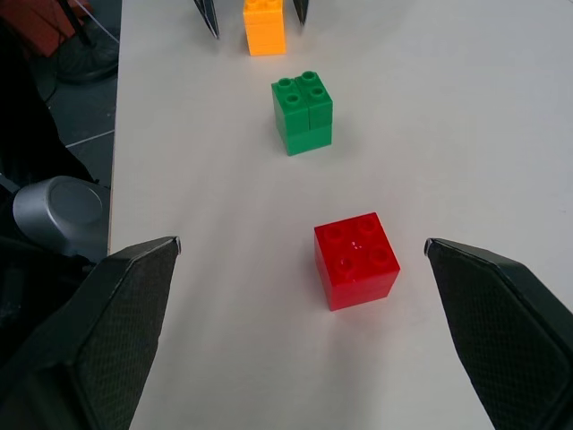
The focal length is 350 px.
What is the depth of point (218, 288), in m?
0.18
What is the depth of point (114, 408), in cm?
6.3
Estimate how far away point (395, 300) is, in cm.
17.5
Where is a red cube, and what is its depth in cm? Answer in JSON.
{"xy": [356, 263], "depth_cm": 15.2}
